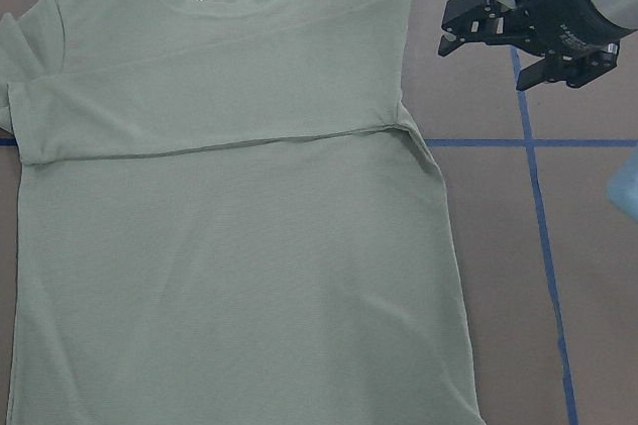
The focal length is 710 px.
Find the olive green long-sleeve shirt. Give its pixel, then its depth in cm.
(229, 251), 85.0 cm
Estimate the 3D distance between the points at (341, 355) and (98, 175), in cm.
36.8
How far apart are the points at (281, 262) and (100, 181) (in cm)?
24.6
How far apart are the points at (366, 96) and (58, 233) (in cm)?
42.8
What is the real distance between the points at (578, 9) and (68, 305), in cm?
59.4
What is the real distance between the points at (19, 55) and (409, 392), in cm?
64.6
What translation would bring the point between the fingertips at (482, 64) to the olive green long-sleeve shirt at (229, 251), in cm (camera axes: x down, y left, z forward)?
19.2, 25.2, 14.9
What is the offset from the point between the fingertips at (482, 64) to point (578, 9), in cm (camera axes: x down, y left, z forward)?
-0.2, -1.4, -16.8
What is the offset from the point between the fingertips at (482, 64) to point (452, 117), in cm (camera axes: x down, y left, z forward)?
1.9, -3.8, 21.7
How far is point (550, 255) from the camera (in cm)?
85.3
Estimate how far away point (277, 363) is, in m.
0.799
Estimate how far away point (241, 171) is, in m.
0.878
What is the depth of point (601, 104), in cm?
93.1
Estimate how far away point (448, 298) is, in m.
0.822
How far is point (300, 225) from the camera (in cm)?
86.0
